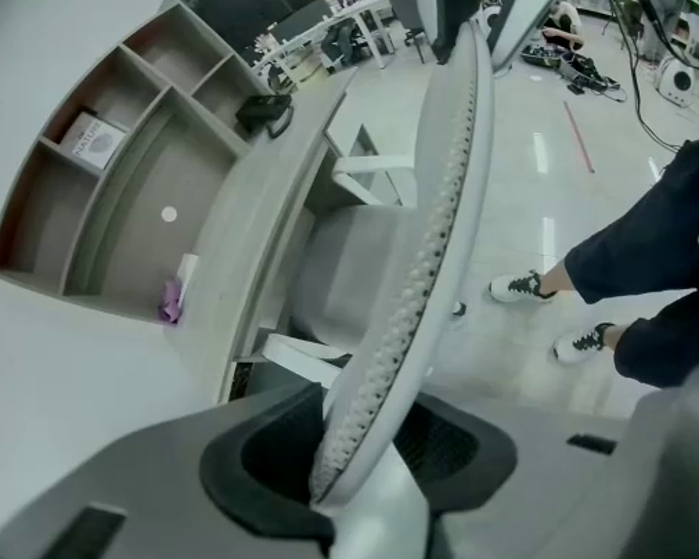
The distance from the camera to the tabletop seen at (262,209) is 44 cm.
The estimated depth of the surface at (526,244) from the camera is 75 cm.
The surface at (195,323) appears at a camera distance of 45 cm.
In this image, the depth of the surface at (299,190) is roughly 49 cm.
